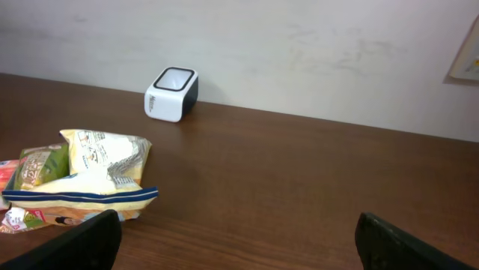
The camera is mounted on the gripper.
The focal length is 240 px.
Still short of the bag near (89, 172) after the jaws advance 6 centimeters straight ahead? Yes.
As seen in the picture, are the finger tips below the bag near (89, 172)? Yes.
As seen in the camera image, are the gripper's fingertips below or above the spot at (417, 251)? Above.
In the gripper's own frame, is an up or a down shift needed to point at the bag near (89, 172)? Down.
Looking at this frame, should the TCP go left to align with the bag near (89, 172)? Yes.
